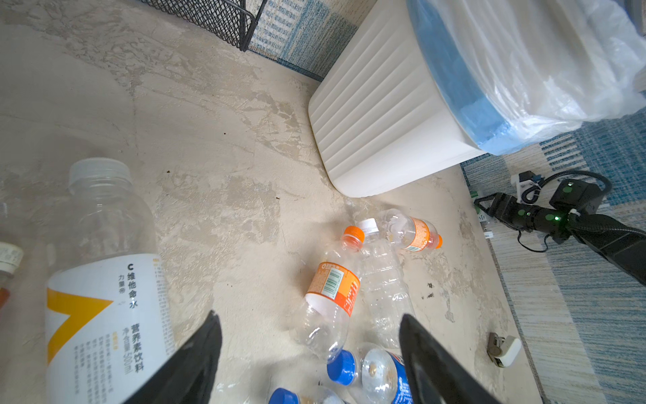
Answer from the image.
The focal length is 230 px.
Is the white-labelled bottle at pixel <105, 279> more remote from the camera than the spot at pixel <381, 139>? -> no
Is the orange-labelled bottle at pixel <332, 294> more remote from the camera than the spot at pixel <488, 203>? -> no
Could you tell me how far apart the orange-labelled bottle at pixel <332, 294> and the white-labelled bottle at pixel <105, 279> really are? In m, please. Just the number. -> 0.198
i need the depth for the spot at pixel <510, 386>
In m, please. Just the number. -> 0.496
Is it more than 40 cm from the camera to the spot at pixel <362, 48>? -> no
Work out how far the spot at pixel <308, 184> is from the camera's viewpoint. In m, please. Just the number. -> 0.357
